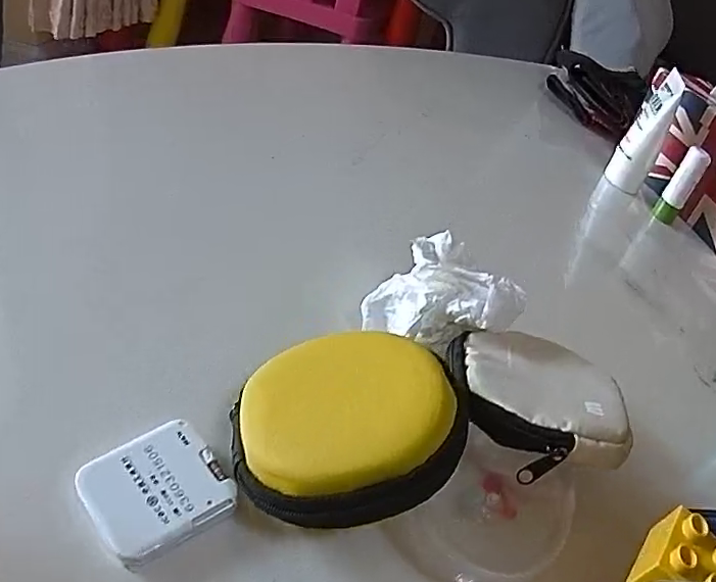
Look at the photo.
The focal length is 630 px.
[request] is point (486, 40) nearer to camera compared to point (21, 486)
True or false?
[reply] False
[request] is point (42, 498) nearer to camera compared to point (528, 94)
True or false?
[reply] True
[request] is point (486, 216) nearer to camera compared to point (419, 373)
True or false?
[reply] False
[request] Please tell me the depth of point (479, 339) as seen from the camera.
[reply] 265 mm
